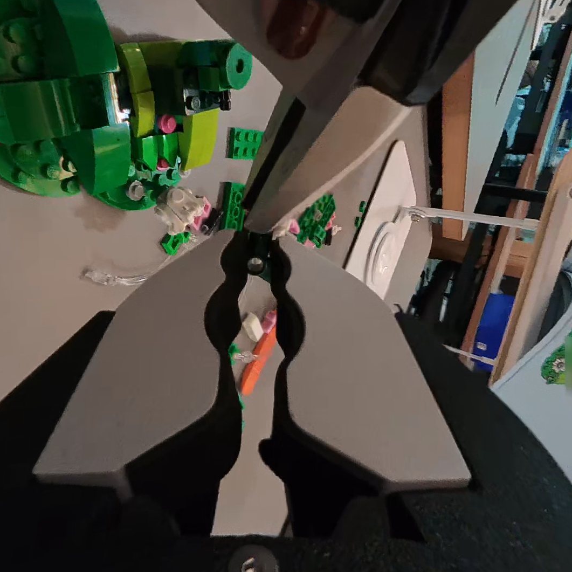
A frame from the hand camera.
Q: Tell me which of pixel (x=546, y=6) and pixel (x=50, y=27) is more distant from the lens.
A: pixel (x=546, y=6)
Q: Would you say pixel (x=331, y=100) or pixel (x=343, y=505) is farther from the camera?
A: pixel (x=331, y=100)
Q: Q: distance between pixel (x=50, y=27) and pixel (x=331, y=100) in cm?
A: 9.2
